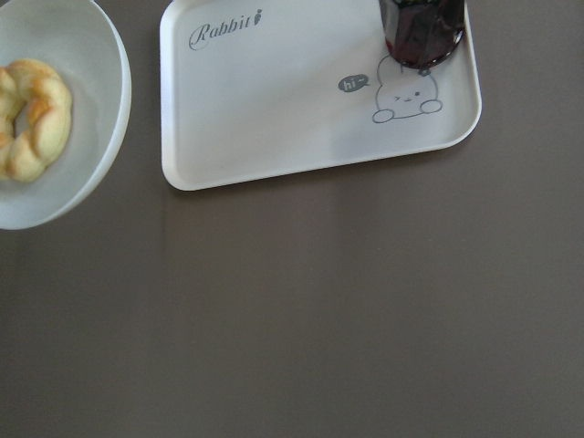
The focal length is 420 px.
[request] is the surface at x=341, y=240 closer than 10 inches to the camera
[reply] no
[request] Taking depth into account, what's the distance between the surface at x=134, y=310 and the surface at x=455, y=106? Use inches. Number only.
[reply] 14.4
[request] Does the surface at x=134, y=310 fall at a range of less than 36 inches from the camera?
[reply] yes
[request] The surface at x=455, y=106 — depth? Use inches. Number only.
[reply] 13.9
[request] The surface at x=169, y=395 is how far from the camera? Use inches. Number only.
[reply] 16.2
